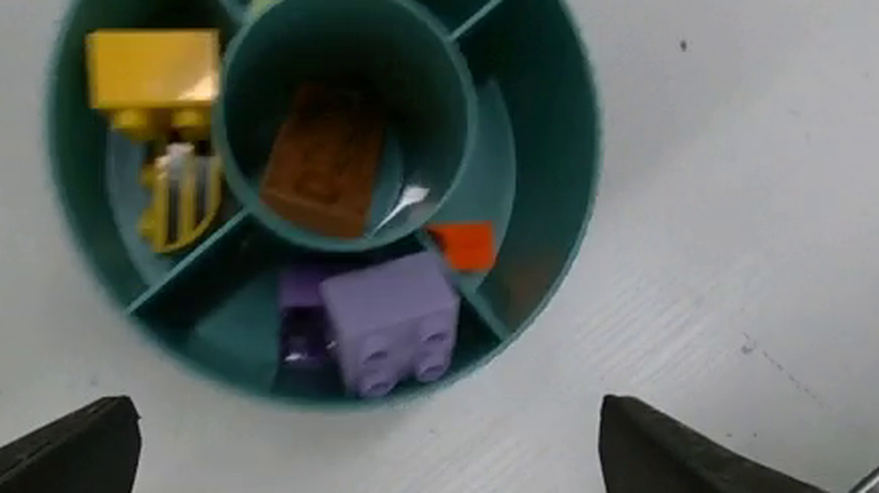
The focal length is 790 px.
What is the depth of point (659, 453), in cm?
11.6
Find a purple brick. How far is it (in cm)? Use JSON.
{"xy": [394, 311], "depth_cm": 20.0}
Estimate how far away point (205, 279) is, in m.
0.268
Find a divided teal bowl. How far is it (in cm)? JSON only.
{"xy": [532, 165], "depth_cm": 26.9}
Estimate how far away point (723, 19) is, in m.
0.324
